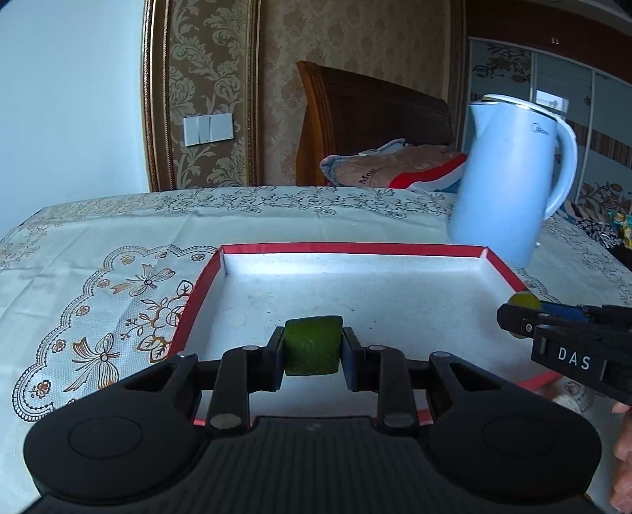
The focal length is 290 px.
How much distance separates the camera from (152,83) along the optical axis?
2.011 ft

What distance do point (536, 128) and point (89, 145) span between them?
3.259 feet

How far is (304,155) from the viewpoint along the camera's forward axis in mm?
1160

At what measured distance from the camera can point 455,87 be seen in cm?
226.2

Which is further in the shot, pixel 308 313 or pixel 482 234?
pixel 482 234

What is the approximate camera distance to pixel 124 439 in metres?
0.045

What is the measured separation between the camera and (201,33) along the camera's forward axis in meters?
0.642

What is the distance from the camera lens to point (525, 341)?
0.754 feet

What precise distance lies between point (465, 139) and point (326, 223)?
3.505m

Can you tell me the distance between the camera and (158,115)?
2.214 feet

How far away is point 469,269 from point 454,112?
286.6cm

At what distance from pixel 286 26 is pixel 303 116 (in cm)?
40.9

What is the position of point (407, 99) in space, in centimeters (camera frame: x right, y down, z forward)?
(59.7, -102.7, 158.6)

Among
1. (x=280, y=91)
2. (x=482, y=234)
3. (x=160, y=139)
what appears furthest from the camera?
(x=280, y=91)

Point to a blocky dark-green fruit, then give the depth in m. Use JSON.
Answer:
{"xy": [313, 345], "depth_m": 0.134}

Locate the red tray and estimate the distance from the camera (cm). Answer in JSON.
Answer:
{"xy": [356, 249], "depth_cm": 31.0}

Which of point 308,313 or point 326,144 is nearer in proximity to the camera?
point 308,313

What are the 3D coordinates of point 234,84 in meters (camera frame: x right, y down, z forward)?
(-0.255, -0.584, 0.814)

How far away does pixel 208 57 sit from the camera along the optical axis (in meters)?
0.703
